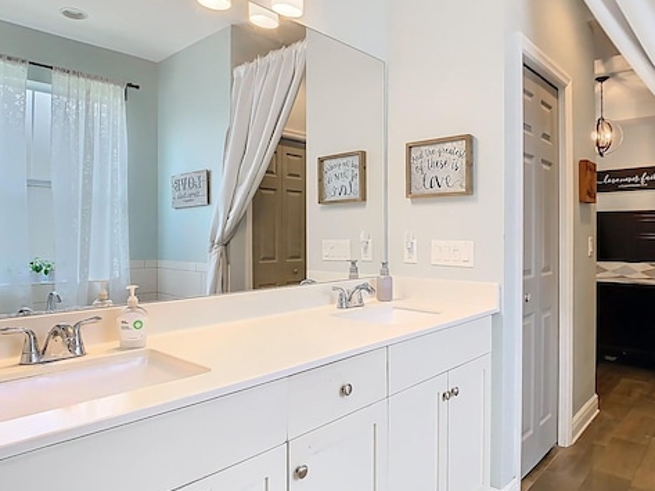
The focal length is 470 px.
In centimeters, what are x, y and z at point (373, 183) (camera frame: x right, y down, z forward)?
(24, -32, 239)

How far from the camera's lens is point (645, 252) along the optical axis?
587cm

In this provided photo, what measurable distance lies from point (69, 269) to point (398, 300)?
1.43 m

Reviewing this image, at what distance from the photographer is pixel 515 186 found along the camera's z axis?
2.04m

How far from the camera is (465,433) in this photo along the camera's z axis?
1814 mm

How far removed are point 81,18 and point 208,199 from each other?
66 centimetres

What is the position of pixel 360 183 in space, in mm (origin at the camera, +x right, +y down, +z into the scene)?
(170, -315, 2371)

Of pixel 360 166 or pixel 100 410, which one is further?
pixel 360 166

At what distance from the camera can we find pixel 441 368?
5.47ft

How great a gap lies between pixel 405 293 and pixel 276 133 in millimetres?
976

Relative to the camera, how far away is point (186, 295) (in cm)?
161

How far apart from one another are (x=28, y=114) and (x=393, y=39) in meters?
1.68

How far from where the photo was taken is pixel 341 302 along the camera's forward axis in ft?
6.73

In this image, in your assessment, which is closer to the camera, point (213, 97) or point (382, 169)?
point (213, 97)

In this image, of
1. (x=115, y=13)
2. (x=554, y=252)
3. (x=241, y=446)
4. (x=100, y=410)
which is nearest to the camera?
(x=100, y=410)

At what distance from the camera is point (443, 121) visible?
2142mm

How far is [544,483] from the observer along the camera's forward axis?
2.26 metres

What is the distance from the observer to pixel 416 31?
224cm

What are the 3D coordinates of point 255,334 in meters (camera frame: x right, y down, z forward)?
(-0.24, 0.29, 1.54)

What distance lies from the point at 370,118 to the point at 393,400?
57.3 inches

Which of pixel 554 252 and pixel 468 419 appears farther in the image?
pixel 554 252

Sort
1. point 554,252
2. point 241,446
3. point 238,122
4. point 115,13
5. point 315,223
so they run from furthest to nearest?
point 554,252
point 315,223
point 238,122
point 115,13
point 241,446

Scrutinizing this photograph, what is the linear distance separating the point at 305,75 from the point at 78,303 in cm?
134
